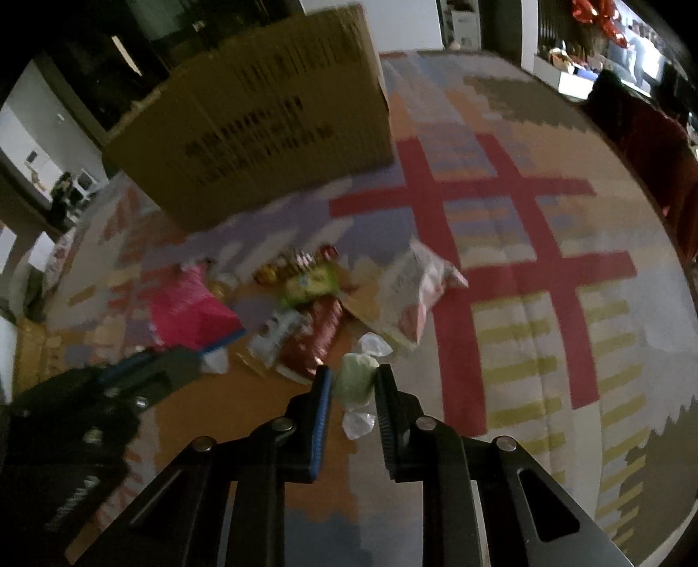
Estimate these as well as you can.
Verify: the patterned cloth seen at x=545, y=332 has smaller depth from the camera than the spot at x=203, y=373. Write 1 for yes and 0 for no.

1

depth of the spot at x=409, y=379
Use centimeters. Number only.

15.2

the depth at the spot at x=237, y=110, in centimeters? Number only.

14.5

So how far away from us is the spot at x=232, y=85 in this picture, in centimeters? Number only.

12.6

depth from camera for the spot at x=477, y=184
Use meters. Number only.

0.197

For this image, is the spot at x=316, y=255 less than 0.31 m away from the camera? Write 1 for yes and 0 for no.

1

